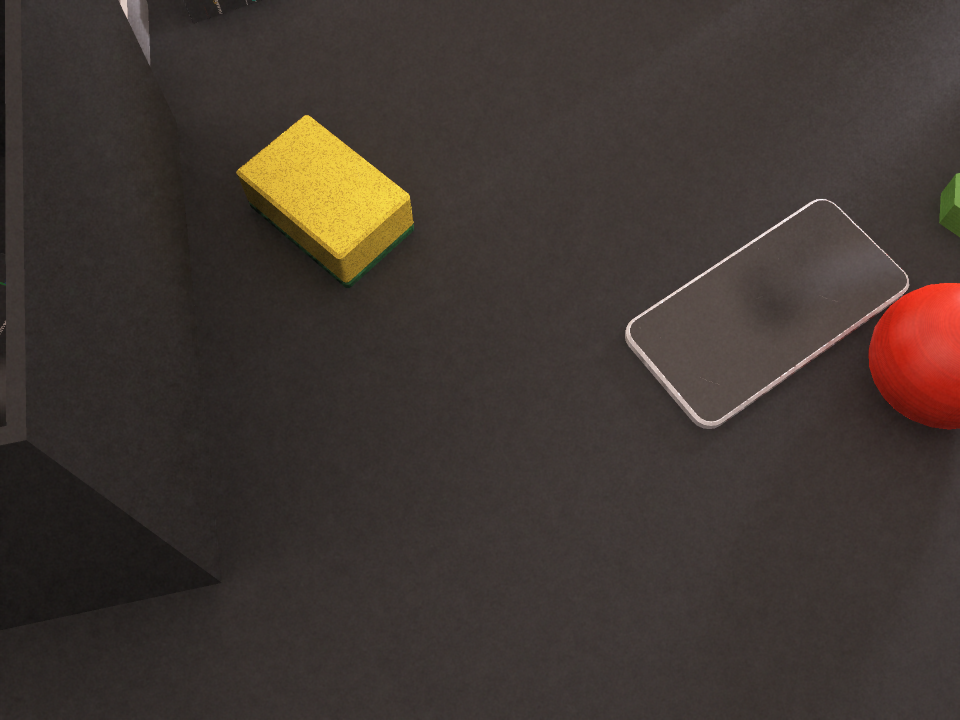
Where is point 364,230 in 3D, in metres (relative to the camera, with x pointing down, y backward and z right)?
(-0.072, -0.518, -0.065)

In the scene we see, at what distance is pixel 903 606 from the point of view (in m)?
0.47

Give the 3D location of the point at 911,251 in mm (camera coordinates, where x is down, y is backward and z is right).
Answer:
(-65, -551, 257)

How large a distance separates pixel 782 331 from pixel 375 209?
24.0cm

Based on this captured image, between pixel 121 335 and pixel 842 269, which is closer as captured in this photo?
pixel 121 335

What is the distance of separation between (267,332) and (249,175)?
0.299 feet

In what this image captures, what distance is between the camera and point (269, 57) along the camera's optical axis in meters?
0.62

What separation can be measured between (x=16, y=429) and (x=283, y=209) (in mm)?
272

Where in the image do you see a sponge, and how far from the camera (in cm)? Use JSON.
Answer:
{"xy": [327, 200], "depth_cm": 52.6}

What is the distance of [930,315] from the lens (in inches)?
18.15

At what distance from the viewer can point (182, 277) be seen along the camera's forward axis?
523 millimetres

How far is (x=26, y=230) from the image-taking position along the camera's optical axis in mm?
306

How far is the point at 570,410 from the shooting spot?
512mm

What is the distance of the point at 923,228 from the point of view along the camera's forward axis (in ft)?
1.83

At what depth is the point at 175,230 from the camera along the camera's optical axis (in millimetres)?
529

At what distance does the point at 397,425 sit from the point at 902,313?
0.27 metres

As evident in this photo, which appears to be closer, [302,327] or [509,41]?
[302,327]

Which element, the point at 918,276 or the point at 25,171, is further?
the point at 918,276
